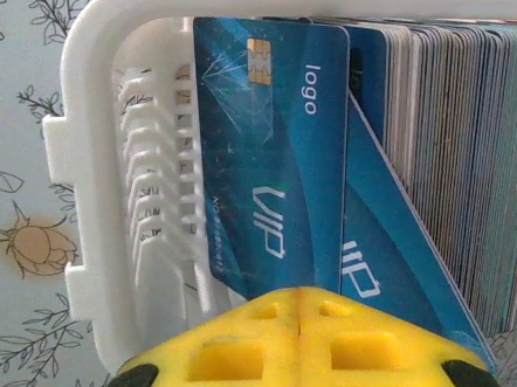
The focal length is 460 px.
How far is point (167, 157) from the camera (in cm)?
13.9
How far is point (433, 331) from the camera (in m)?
0.105
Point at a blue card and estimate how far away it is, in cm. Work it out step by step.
Pixel: (394, 271)
Edges: (342, 275), (425, 230)
Size in the image = sqrt((425 - 342)^2 + (275 - 230)^2) = 94 px
True size ≈ 2.2 cm
Distance = focal length * true size / size in the image = 460 * 2.2 / 94 = 10.8 cm
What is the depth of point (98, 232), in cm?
10.0
